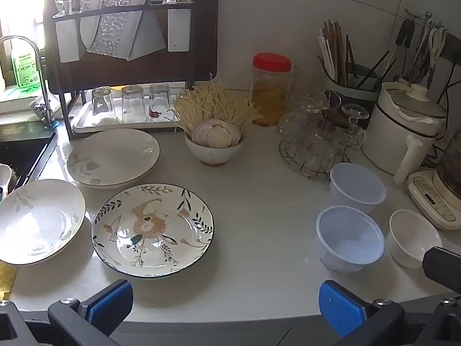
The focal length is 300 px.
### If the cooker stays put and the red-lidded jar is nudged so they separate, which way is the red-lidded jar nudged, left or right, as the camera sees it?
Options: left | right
left

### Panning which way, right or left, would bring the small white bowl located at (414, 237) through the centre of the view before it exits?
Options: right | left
right

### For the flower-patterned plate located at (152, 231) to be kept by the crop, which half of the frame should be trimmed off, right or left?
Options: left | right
right

